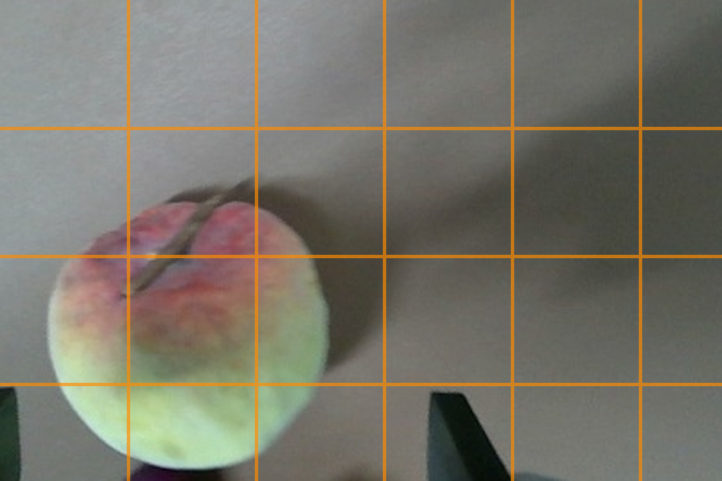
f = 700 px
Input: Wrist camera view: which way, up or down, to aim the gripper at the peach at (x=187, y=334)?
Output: up
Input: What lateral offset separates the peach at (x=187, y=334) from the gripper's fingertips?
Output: 12 mm to the left
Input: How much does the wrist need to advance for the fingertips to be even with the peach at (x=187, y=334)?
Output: 15 mm
